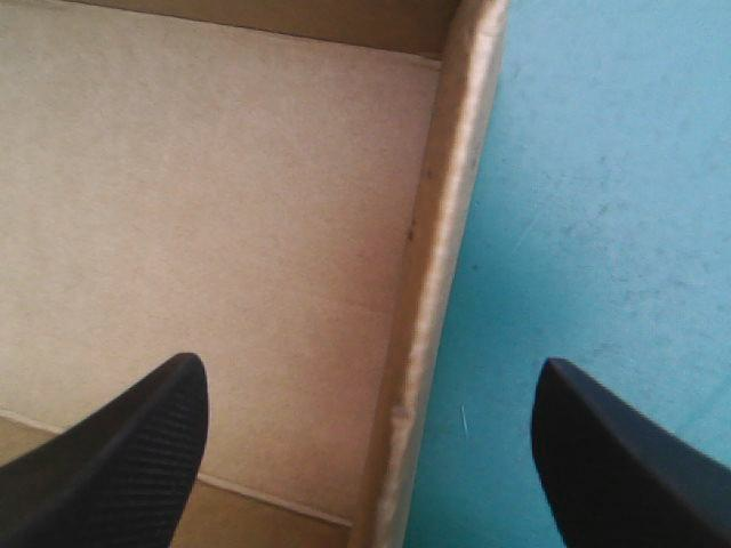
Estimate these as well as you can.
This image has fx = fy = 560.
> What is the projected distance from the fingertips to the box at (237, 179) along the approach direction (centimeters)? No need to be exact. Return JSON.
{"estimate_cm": 11}
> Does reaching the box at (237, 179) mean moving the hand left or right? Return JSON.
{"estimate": "left"}
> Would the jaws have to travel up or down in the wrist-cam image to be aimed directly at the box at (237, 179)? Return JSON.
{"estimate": "up"}
